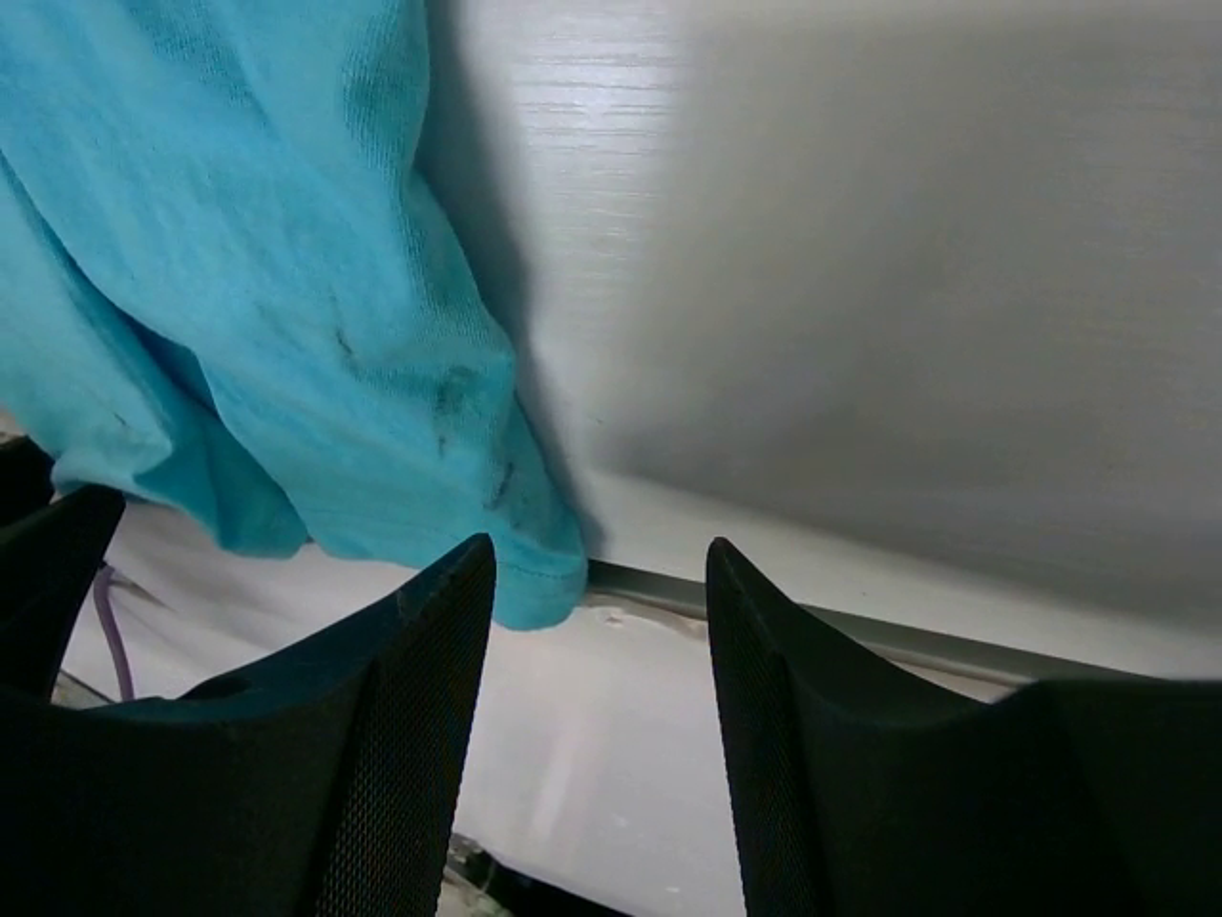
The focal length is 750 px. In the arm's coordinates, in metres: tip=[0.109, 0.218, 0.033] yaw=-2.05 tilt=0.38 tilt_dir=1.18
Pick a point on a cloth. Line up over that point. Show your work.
Cloth: at (252, 342)
Spot straight below the gripper: (641, 462)
Error right in the picture ≈ -0.076 m
Error up in the picture ≈ 0.026 m
Picture right, in the arm's axes = (cos(yaw), sin(yaw)) = (cos(-2.05), sin(-2.05)) = (-0.461, -0.887)
Picture up, in the arm's axes = (-sin(yaw), cos(yaw)) = (0.887, -0.461)
Move = error right · picture right + error up · picture up = -0.076 · (-0.461, -0.887) + 0.026 · (0.887, -0.461) = (0.058, 0.055) m
Target = tip + move = (0.109, 0.218) + (0.058, 0.055) = (0.167, 0.273) m
Length of the move = √(0.058² + 0.055²) = 0.080 m
Lined up before the move (within 0.02 m)? 0.080 ≥ 0.02, so no
